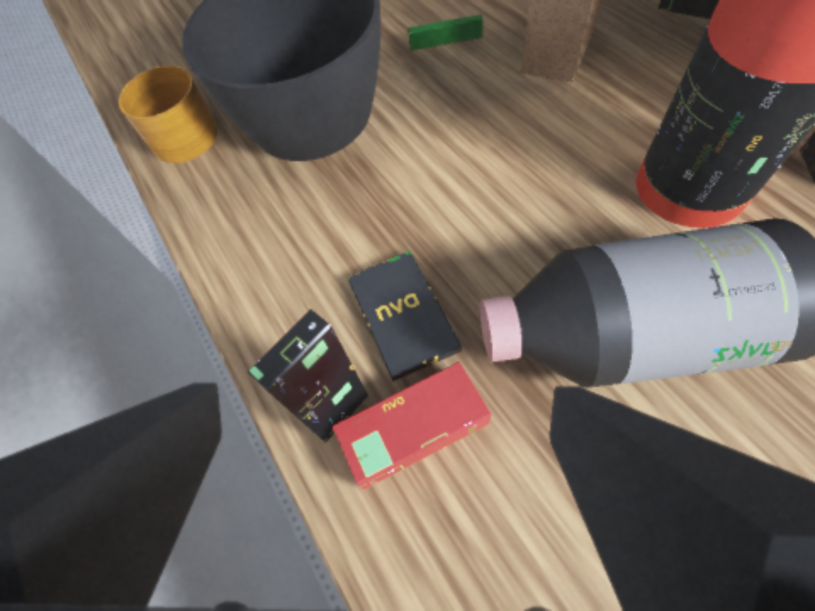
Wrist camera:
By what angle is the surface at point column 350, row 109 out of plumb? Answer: about 14°
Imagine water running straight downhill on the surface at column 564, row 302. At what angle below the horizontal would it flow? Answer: about 38°
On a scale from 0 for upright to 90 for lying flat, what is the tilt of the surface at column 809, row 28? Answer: about 28°
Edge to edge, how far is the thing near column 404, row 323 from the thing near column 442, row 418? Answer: about 0.01 meters
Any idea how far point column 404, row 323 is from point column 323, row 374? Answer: about 0.08 meters
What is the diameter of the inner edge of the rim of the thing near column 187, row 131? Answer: about 0.05 meters
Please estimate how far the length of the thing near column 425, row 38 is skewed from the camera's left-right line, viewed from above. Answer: about 6°
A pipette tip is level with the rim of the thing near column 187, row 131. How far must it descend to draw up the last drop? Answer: about 0.04 meters
